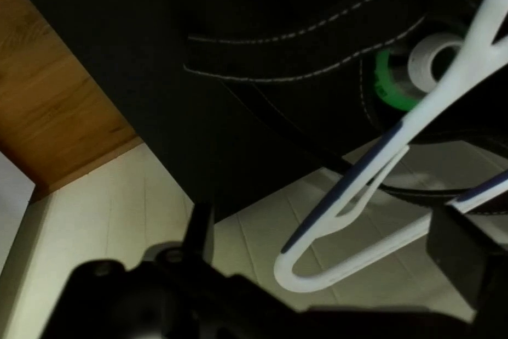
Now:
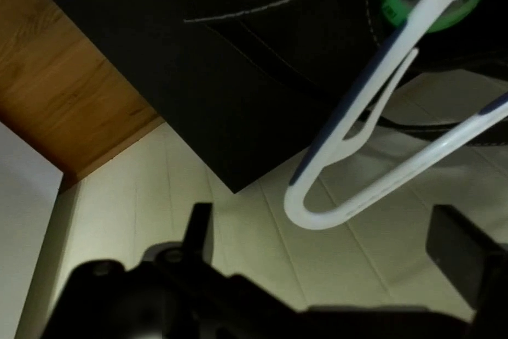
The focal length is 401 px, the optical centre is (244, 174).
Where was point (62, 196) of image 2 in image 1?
[32, 208]
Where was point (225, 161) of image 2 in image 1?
[207, 193]
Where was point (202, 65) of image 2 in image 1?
[194, 102]
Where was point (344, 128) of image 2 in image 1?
[338, 207]
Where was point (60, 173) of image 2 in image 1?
[32, 184]
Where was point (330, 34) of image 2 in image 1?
[318, 84]
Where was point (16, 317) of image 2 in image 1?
out of view
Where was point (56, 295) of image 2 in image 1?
[17, 313]
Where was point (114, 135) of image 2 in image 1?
[92, 151]
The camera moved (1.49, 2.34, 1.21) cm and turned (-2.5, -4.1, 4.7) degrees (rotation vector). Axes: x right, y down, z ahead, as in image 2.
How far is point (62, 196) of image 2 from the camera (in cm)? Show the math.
In image 1: (32, 208)
Lens distortion: small
With the camera's turn undone = (32, 208) rotated by (2.5, 4.1, -4.7) degrees = (71, 205)
Disparity in x = 71 - 62 = 9 px, too small to triangulate
Estimated depth ≈ 101.4 cm
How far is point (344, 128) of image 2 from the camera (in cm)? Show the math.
In image 1: (338, 207)
Lens distortion: small
With the camera's turn undone = (338, 207) rotated by (2.5, 4.1, -4.7) degrees = (370, 181)
Disparity in y = 181 - 128 = 53 px
Pixels from centre = 181 - 174 = 7 px
Depth = (focal length × move down - pixels from centre × move ahead) / disparity = (401 × 2.34 - 7 × 1.21) / 53 = (938.34 - 8.47) / 53 = 929.87 / 53 = 17.5 cm
